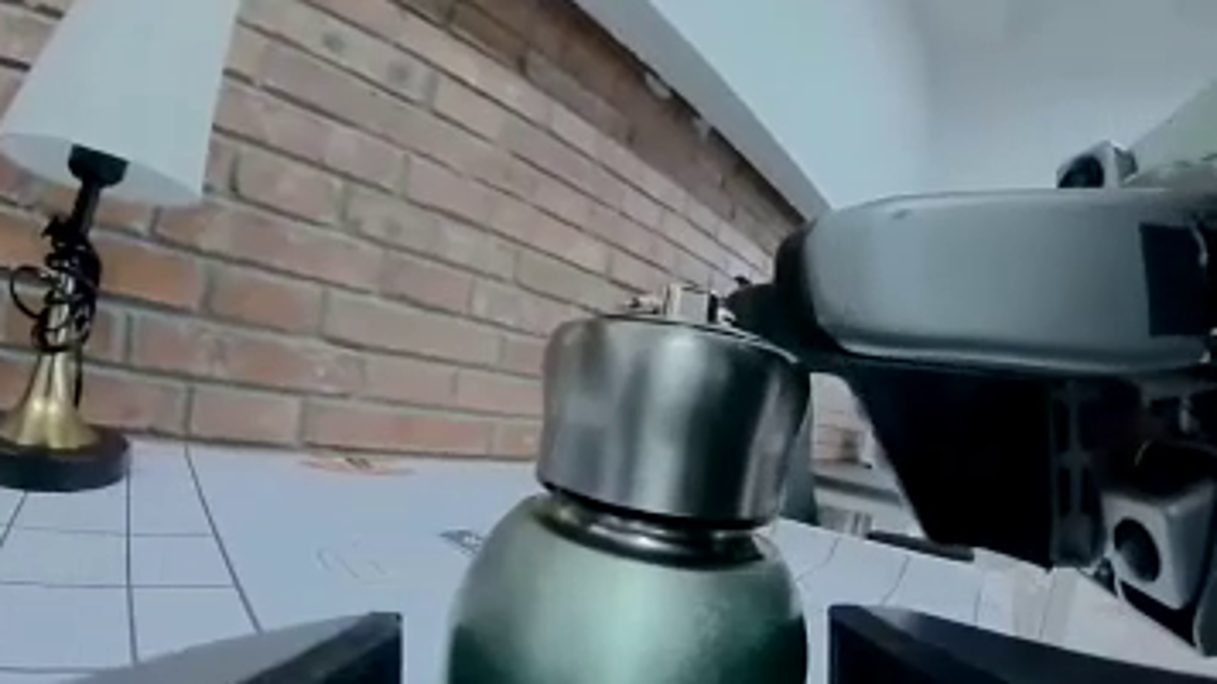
Question: Length of the lid? Measure in inches. Return JSON.
Answer: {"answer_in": 1.7}

Question: Jaw opening for the lid? Measure in inches. Return JSON.
Answer: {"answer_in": 1.2}

Question: The green metal bottle — depth? Measure in inches. Return JSON.
Answer: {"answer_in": 2.8}

Question: From where this photo was taken, how far away is the lid? Measure in inches. Return JSON.
Answer: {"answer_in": 3.1}

